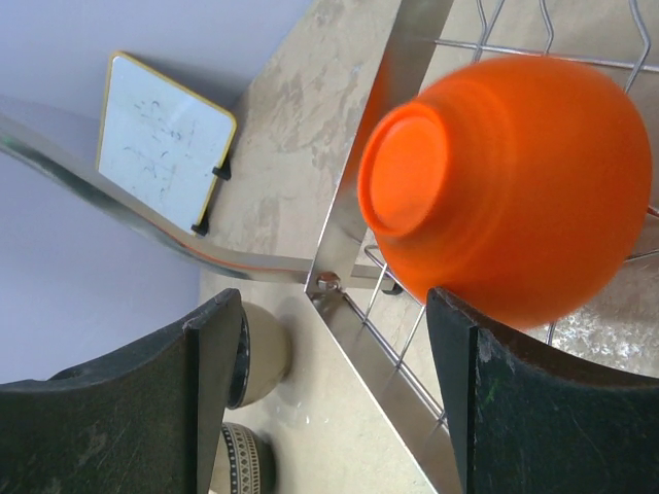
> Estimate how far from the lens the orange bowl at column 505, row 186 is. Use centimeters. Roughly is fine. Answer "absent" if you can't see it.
12
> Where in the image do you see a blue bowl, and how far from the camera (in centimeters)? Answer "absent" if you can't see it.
absent
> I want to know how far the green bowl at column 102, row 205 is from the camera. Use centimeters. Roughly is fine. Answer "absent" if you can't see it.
absent
